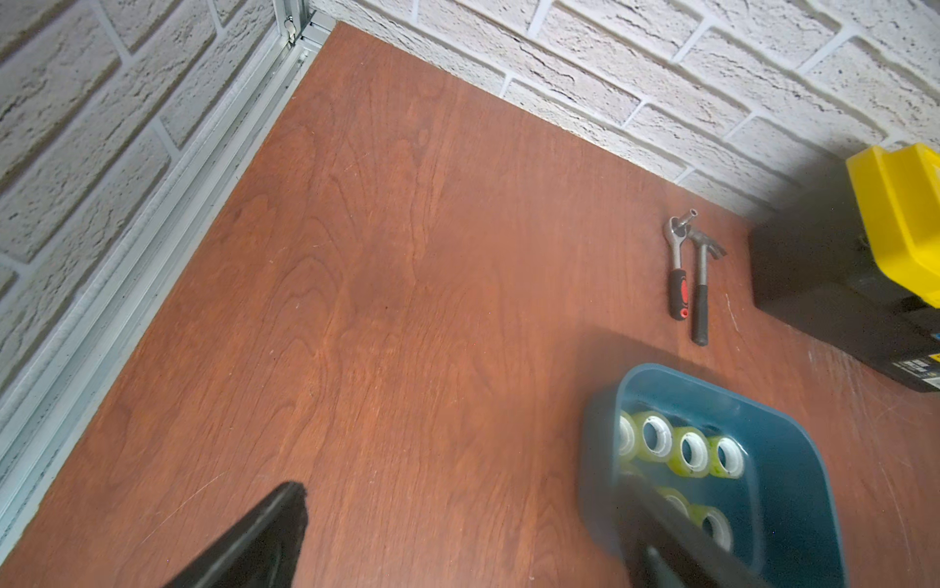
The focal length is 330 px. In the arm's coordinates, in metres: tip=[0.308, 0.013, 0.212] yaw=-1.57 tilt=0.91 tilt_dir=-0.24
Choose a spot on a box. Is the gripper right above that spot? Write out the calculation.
Box: at (794, 509)
Going straight down, the gripper lands at: (392, 463)
Error right in the image ≈ 0.398 m
Error up in the image ≈ -0.043 m
Image right, in the arm's axes = (cos(yaw), sin(yaw)) = (cos(-1.57), sin(-1.57)) = (0.001, -1.000)
Image up, in the arm's axes = (-sin(yaw), cos(yaw)) = (1.000, 0.001)
Move = error right × image right + error up × image up = 0.398 × (0.001, -1.000) + (-0.043) × (1.000, 0.001) = (-0.043, -0.398) m
Target = tip + move = (0.308, 0.013) + (-0.043, -0.398) = (0.265, -0.385) m
Length of the move = √((-0.043)² + (-0.398)²) = 0.400 m
Lined up (within 0.02 m)? 0.400 ≥ 0.02, so no
